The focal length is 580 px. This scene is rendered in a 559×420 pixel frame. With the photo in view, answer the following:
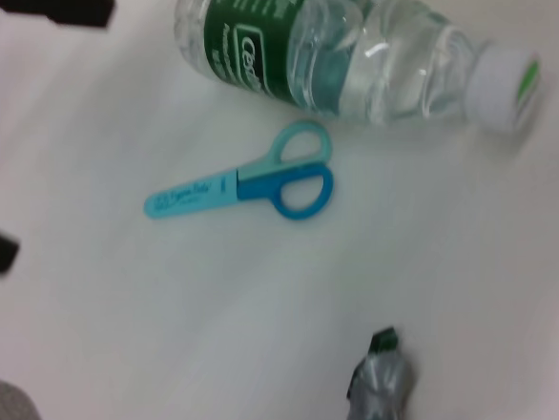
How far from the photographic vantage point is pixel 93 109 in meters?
0.40

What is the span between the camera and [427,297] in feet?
0.82

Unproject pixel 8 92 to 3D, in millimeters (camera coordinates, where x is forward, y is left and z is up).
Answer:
(454, 211, 92)

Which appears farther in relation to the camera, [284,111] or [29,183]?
[29,183]

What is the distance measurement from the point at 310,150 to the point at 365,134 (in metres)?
0.03

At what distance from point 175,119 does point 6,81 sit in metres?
0.19

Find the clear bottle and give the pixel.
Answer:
[350, 57]

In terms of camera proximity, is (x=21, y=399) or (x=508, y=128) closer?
(x=508, y=128)

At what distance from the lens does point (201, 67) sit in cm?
30.1

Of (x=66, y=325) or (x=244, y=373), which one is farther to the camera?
(x=66, y=325)

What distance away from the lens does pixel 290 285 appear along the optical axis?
284 millimetres

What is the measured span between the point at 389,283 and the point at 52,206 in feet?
0.80

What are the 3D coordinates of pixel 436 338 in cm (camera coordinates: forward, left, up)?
(24.3, -6.6, -5.4)

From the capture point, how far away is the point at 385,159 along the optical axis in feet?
0.91

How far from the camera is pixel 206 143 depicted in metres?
0.34

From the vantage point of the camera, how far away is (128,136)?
0.37 meters

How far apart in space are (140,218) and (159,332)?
0.07 m

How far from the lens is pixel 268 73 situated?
266 mm
